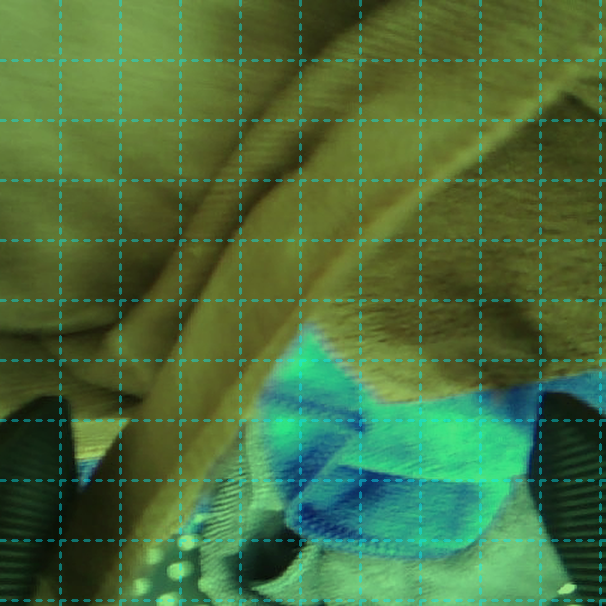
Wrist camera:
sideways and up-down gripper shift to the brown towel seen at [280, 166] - 0.003 metres left and 0.052 metres up
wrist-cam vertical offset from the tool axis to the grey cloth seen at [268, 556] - 0.070 metres down
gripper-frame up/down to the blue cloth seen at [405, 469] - 0.026 metres down
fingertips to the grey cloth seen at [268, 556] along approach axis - 0.041 metres
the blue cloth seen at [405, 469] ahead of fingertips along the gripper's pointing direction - 0.024 metres
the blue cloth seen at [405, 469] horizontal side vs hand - right
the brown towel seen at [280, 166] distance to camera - 0.106 metres
